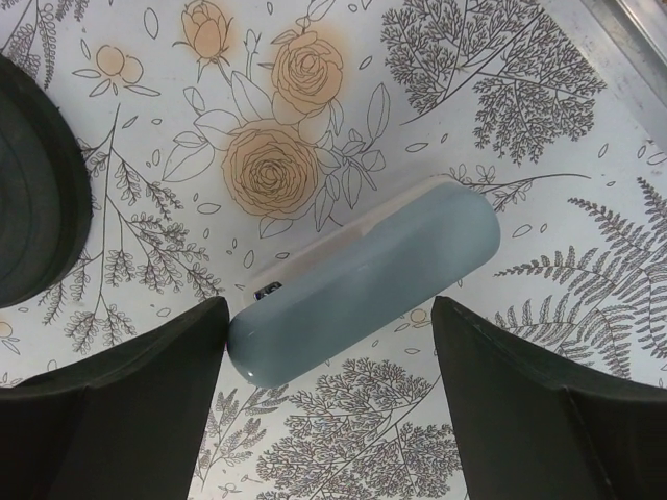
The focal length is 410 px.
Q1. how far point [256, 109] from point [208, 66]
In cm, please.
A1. 2.3 cm.

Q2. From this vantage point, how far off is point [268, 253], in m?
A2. 0.180 m.

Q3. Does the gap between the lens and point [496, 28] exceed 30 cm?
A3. No.

